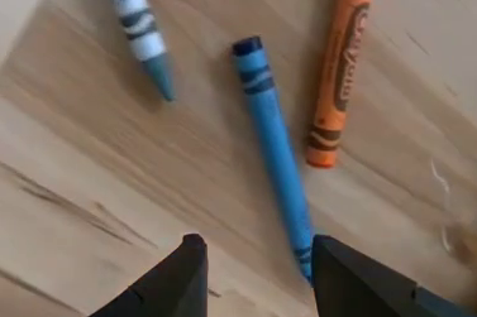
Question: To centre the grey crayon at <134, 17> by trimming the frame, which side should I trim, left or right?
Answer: Right

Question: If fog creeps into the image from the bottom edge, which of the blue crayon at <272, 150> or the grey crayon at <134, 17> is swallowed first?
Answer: The blue crayon

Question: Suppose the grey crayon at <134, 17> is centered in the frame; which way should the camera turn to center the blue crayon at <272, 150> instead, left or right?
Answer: Right

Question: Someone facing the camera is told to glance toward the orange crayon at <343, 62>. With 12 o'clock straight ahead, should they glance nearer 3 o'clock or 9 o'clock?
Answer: 9 o'clock

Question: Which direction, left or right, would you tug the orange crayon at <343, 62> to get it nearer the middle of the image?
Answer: Left

